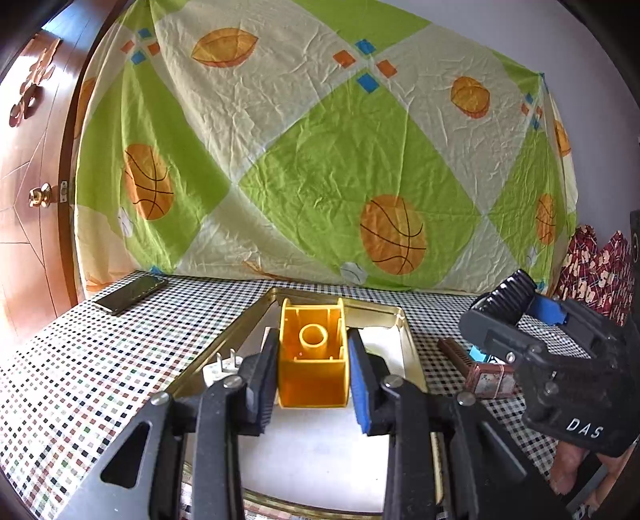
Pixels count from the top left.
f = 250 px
Question: Seen from the camera, which is farther off, the yellow block located at (312,356) or the point at (262,241)?
Answer: the point at (262,241)

Question: What is the true 3D distance from the yellow block located at (312,356) to the point at (277,119)?
Answer: approximately 42.0cm

Question: Please tell me the depth of the point at (384,214) as seen from the camera.
Answer: approximately 45.0cm

Question: Please report the distance between the lens and the tray located at (412,352).
Answer: approximately 23.4cm

Question: What distance separates the point at (277,119) from the camera?
Answer: approximately 37.7cm

